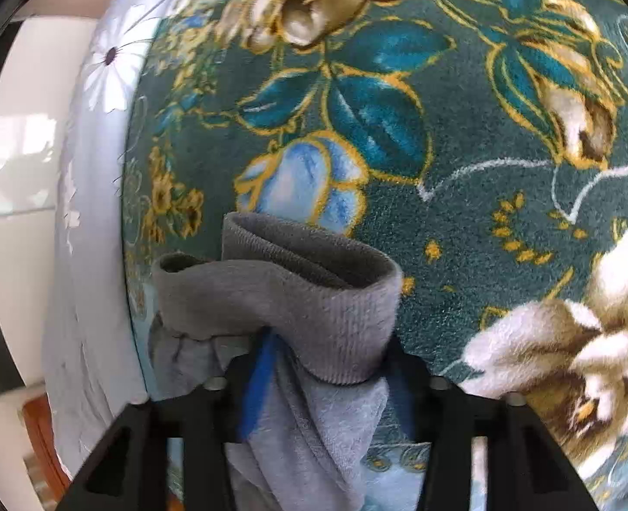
<question>The spot at x=479, y=134 further away than the spot at x=157, y=116?</question>
<answer>Nope</answer>
<question>Work out how far the spot at x=192, y=404 is from the camera's viewpoint. I need it in millimeters. Just the number.</question>
<answer>66</answer>
<question>please estimate depth for the spot at x=408, y=361
I need it in millimeters. Just the number.</question>
<answer>87</answer>
<question>Please identify which of the spot at x=236, y=123 and the spot at x=355, y=239 is nearest the camera.</question>
<answer>spot at x=355, y=239</answer>
<question>Along the viewing direction, how far away is the spot at x=446, y=67? I need it in millimeters. Just the number.</question>
<answer>84</answer>
<question>What's the 3D distance the spot at x=355, y=239 to the spot at x=479, y=134? I need it in millimeters. Just the number.</question>
<answer>73</answer>
